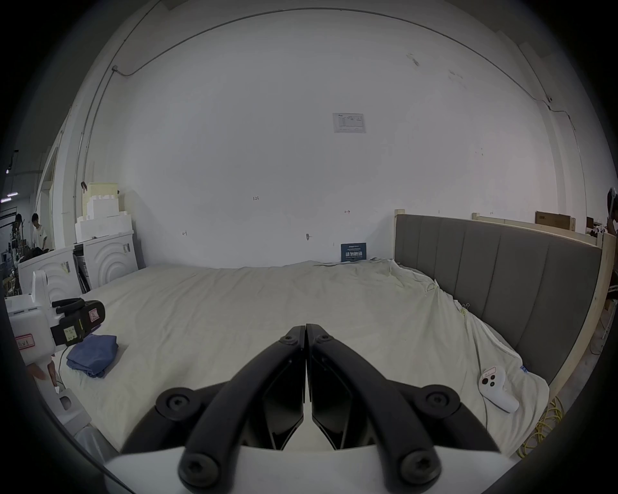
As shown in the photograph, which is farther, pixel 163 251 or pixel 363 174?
pixel 163 251

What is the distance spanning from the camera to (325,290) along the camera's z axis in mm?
754

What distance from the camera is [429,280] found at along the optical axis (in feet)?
2.115

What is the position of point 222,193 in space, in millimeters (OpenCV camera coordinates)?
(-624, -391, 1180)

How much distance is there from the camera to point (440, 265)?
1.988ft

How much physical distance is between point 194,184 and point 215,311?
1.058 metres

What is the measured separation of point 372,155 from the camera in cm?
110.1

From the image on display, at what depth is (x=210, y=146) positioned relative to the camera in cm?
111.1

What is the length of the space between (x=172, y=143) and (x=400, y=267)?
6.357 feet

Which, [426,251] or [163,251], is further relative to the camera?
[163,251]

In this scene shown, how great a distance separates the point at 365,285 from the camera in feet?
2.491

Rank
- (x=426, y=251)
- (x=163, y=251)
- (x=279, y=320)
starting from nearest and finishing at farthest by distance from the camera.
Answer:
(x=279, y=320), (x=426, y=251), (x=163, y=251)

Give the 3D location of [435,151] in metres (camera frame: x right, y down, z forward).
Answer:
(0.967, -0.738, 1.060)

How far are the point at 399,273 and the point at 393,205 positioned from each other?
1.828 feet

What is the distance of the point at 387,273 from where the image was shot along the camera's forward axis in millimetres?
859

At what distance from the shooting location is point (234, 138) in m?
1.099

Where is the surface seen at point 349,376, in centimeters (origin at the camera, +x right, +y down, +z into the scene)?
(1.5, 4.9, 5.7)

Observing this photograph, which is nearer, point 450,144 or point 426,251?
point 426,251

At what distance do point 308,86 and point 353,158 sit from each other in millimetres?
663

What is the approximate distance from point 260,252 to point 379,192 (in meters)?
0.925

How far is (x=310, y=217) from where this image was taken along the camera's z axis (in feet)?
3.937

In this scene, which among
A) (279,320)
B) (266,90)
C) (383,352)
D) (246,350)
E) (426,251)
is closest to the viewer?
(383,352)

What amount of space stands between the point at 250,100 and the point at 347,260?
4.590 feet
